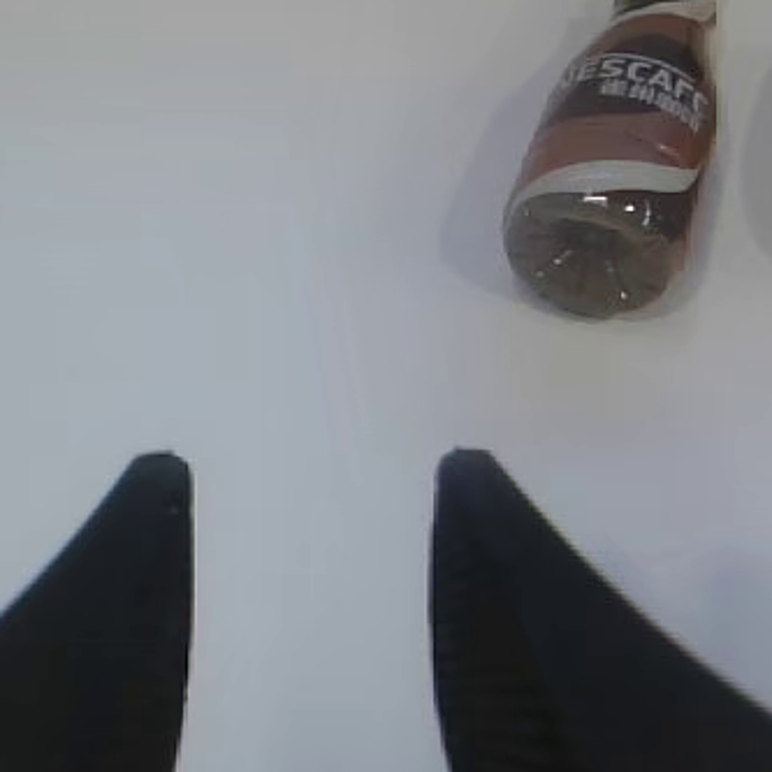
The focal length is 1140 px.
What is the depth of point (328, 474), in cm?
36.2
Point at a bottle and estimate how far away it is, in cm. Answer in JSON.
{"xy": [601, 207], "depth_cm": 34.9}
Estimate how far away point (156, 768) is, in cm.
10.1
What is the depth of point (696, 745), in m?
0.069
